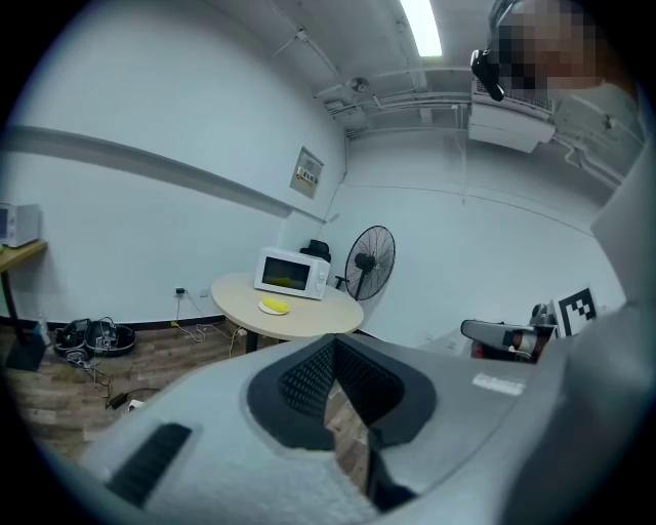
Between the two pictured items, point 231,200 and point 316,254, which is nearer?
point 231,200

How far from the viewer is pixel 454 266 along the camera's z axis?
1.498 metres

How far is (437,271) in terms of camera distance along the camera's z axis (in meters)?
1.596

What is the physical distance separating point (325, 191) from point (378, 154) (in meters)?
1.018

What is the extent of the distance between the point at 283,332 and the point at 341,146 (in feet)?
8.854

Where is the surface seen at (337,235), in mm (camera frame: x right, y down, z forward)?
(99, -381, 2329)

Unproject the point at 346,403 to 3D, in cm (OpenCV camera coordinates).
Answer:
(12.4, 113.3, 96.0)

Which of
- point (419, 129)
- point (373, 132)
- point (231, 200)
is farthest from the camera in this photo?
point (373, 132)

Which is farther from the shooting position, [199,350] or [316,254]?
[316,254]

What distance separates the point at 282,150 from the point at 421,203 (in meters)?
1.764

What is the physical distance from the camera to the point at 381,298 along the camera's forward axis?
190.2cm

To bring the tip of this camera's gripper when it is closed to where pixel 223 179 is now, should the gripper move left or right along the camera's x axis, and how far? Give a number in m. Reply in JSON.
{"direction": "left", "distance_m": 0.981}

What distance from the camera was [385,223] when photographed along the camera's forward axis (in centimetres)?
196.0

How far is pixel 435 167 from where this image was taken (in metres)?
1.629

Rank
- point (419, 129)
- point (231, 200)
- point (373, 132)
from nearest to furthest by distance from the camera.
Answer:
1. point (231, 200)
2. point (419, 129)
3. point (373, 132)

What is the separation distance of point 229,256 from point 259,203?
2.207 feet

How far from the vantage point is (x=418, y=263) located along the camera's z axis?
171.3 cm

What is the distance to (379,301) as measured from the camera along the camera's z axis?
1.914 meters

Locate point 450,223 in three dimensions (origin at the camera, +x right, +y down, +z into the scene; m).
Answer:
(1.410, -0.442, 1.542)

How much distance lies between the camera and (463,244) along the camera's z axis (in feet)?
4.776

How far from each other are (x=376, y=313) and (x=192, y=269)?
2.134m

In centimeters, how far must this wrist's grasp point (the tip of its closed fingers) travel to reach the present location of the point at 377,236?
154.0

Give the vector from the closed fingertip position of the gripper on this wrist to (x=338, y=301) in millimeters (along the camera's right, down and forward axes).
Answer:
(46, 246, 975)

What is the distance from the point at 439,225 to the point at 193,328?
2953 mm

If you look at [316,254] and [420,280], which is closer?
[420,280]

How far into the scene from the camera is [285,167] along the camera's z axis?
5.069 feet

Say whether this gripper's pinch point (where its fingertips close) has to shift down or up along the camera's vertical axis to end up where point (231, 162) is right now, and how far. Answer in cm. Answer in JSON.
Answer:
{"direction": "up", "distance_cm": 91.2}
